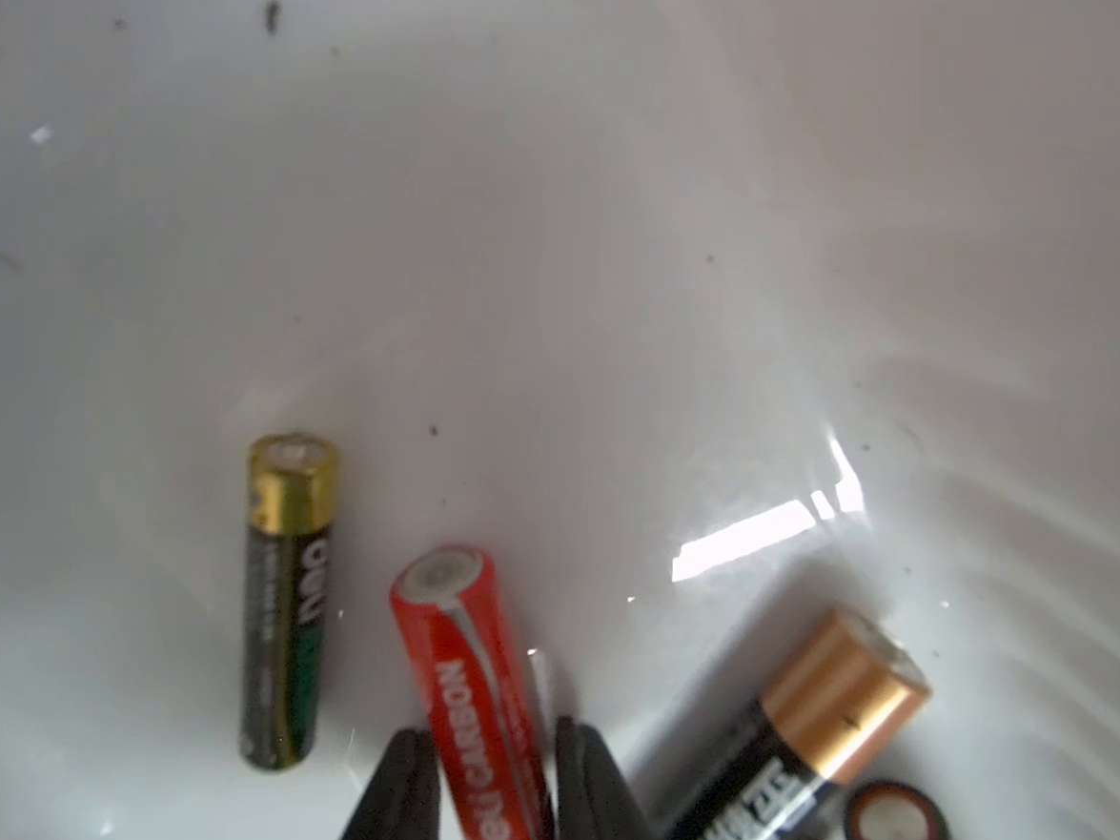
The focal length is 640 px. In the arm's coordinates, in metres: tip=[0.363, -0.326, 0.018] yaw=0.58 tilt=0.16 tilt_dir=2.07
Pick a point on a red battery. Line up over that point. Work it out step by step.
Red battery: pixel (467, 691)
Spot straight below the gripper: (501, 760)
Error right in the picture: about -0.004 m
Error up in the picture: about 0.017 m
Picture right, in the arm's axes = (cos(yaw), sin(yaw)) = (cos(0.58), sin(0.58)) = (0.836, 0.548)
Picture up, in the arm's axes = (-sin(yaw), cos(yaw)) = (-0.548, 0.836)
Move = error right * picture right + error up * picture up = -0.004 * (0.836, 0.548) + 0.017 * (-0.548, 0.836) = (-0.013, 0.012) m
Target = tip + move = (0.363, -0.326) + (-0.013, 0.012) = (0.350, -0.314) m
Length of the move = sqrt((-0.013)^2 + 0.012^2) = 0.018 m
Lined up before moving (within 0.02 m)? 0.018 < 0.02, so yes
